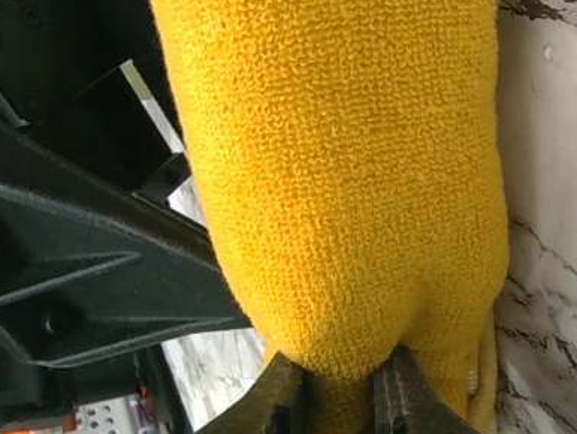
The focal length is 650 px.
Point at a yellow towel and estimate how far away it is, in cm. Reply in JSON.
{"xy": [328, 15], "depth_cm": 10.2}
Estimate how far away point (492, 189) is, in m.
0.131
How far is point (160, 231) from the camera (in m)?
0.145
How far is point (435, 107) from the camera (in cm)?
11.5
